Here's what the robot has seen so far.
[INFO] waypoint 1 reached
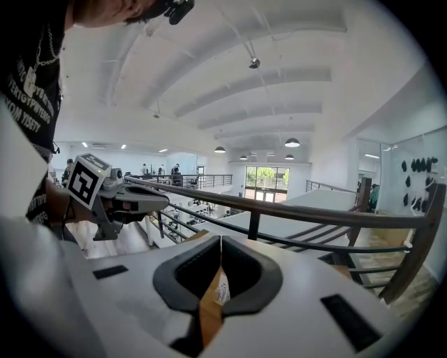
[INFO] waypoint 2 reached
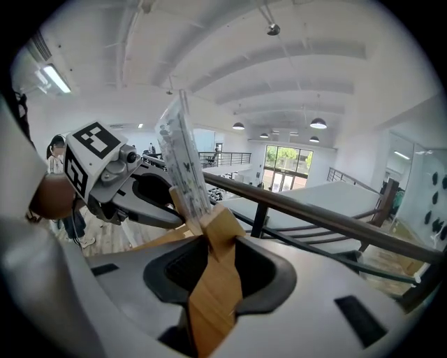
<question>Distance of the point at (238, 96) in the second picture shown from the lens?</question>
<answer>3.72 m</answer>
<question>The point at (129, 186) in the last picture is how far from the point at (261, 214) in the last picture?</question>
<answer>0.60 m</answer>
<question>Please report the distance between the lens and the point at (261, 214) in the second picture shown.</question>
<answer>0.57 m</answer>
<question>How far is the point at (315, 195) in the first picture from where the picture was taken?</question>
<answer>1.51 m</answer>
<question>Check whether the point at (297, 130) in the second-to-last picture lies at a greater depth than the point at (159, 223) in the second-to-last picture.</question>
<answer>yes</answer>
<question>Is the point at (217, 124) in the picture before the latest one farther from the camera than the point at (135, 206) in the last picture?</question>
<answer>yes</answer>
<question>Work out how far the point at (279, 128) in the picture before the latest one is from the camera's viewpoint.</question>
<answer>4.43 m</answer>
